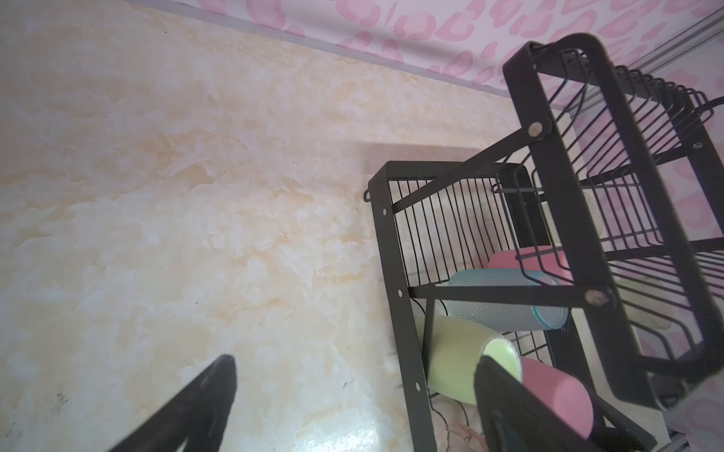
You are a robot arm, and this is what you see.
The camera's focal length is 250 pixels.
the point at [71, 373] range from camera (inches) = 9.0
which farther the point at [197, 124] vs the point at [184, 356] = point at [197, 124]
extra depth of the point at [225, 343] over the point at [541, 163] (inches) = 4.7
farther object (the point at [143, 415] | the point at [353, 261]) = point at [353, 261]
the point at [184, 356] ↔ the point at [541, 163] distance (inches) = 13.7
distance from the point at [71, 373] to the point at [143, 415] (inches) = 2.8
